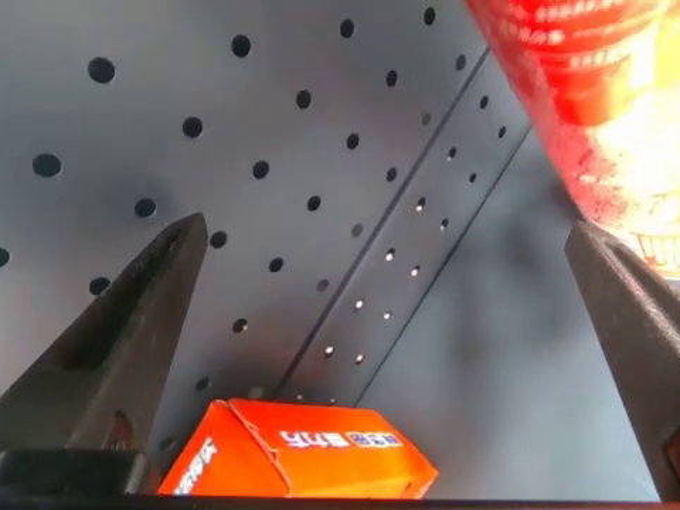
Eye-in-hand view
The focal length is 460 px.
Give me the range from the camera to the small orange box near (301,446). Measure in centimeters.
Roughly 14.4 cm.
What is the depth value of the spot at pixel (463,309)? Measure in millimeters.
Roughly 223 mm.
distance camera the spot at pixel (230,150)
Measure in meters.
Roughly 0.137 m.
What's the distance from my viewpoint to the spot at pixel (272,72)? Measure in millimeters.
Roughly 136 mm.
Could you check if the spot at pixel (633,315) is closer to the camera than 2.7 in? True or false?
False.
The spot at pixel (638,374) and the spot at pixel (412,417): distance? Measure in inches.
Roughly 5.4 in.
